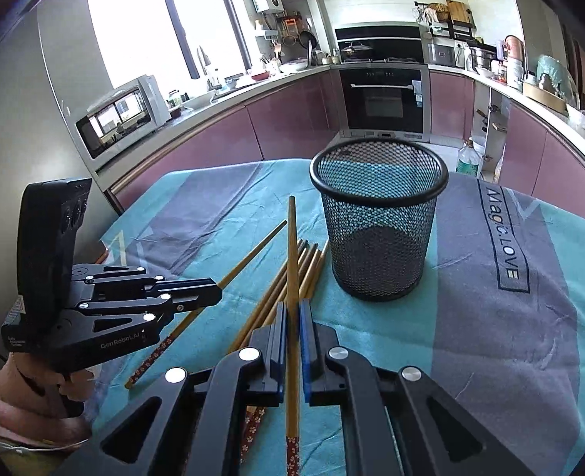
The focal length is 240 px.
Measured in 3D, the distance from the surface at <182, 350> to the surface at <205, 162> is 82.0 cm.
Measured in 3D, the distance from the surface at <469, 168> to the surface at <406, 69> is 106.3 cm.
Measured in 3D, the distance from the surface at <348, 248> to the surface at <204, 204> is 26.7 cm.
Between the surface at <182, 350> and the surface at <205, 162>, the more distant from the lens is the surface at <205, 162>.
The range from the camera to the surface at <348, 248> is 15.5 cm.
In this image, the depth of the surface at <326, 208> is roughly 15.4 cm.
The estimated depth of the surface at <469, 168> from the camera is 124.3 cm.
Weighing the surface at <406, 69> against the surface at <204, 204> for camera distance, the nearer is the surface at <204, 204>.
